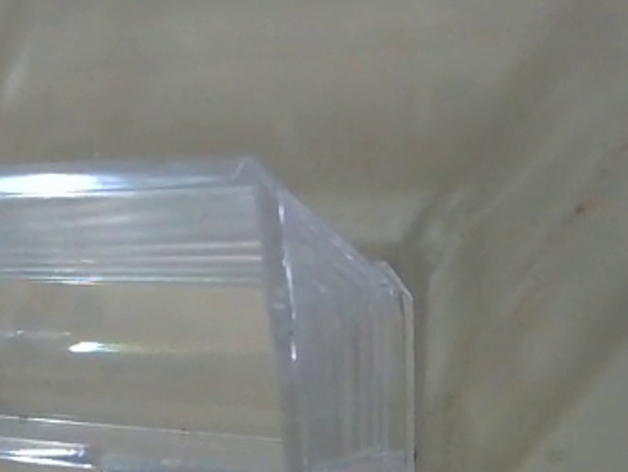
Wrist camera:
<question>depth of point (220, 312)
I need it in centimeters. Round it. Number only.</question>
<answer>13</answer>
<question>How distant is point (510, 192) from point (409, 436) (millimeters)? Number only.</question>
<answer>44</answer>
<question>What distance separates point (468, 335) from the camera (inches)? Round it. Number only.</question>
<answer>5</answer>
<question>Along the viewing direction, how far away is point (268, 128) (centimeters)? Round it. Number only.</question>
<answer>12</answer>
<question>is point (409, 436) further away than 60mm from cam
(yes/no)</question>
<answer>Yes</answer>
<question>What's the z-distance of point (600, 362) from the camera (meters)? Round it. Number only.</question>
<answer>0.12</answer>
